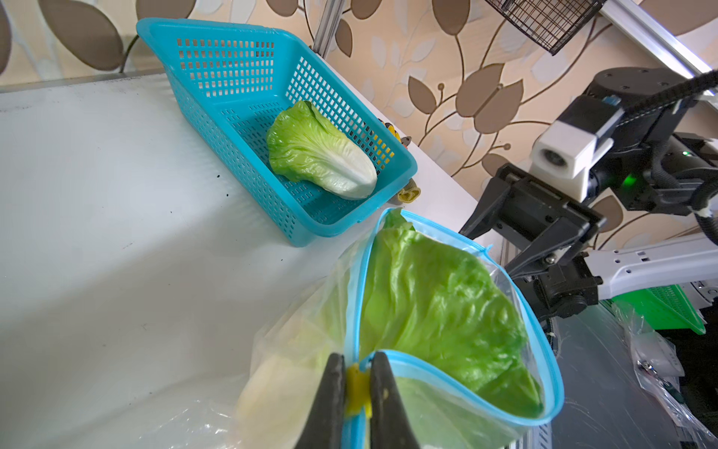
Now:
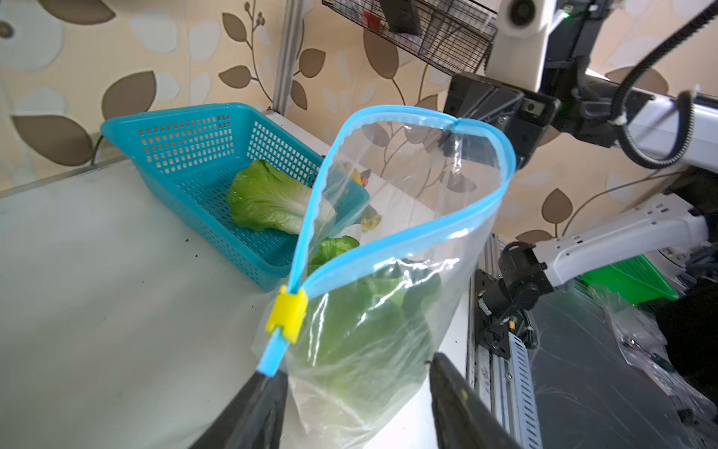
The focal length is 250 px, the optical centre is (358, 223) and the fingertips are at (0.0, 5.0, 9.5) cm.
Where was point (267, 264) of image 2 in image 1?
[308, 219]
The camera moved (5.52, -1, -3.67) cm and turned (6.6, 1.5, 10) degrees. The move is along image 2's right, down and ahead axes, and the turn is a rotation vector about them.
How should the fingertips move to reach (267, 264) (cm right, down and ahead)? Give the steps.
Same point in image 1: (308, 219)
Lens distortion: small
With the camera's turn undone = (308, 219) rotated by (-6.6, -1.5, -10) degrees = (303, 257)
Shift in x = 303 - 267 = 36 px
Pixels from centre = 303 - 358 = -55 px
Depth = (focal length · move right - pixels from centre · move ahead) / shift = (250 · 5.52 - (-55) · (-3.67)) / 36 = (1380 - 201.85) / 36 = 1178.15 / 36 = 32.7 cm
Right of the camera ≈ -11.9 cm
Down from the camera ≈ 5.0 cm
Offset = (right, down, depth) - fingertips = (-11.9, 5.0, 32.7) - (0.0, 5.0, 9.5) = (-11.9, 0.0, 23.2) cm
Would closing now pinch that exact spot? no
